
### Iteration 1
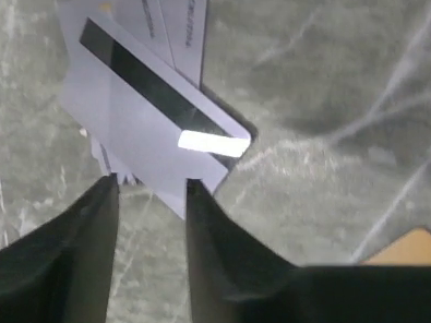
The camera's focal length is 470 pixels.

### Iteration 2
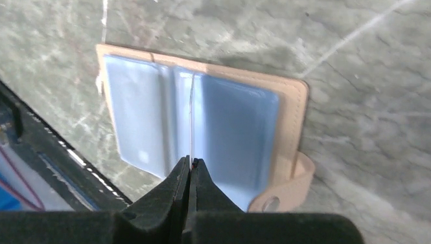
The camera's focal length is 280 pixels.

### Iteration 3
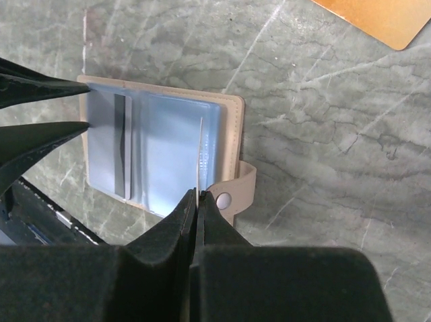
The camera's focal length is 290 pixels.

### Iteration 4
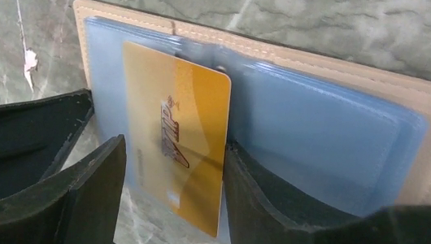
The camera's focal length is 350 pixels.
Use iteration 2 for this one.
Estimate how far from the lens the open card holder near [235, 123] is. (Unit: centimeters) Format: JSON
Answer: {"result_cm": 16.7}
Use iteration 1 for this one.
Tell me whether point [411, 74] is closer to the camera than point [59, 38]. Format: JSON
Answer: {"result": true}
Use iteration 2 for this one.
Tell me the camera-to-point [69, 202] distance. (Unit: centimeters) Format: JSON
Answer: {"result_cm": 38.5}
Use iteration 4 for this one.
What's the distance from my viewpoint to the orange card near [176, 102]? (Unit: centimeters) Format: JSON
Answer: {"result_cm": 14.8}
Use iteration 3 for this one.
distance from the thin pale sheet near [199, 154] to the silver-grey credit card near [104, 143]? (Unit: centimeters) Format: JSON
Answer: {"result_cm": 9.9}
